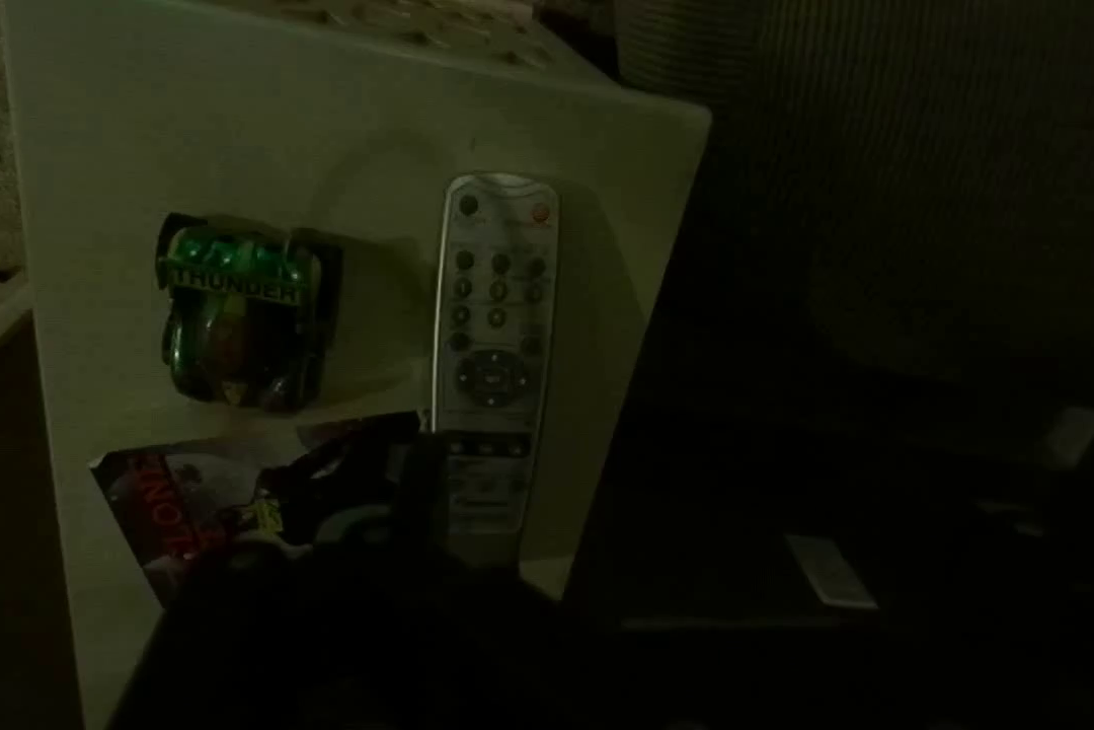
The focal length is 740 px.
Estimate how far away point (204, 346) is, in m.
0.278
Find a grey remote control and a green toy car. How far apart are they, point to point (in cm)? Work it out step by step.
Grey remote control: at (495, 297), depth ≈ 28.9 cm
Green toy car: at (252, 285), depth ≈ 26.4 cm
Difference in the image plane ≈ 8.6 cm
Depth difference = 28.9 - 26.4 = 2.5 cm
Distance = √(difference in the image plane² + depth difference²) = √(8.6² + 2.5²) = 9.0 cm
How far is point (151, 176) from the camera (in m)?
0.283
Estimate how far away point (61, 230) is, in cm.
29.3
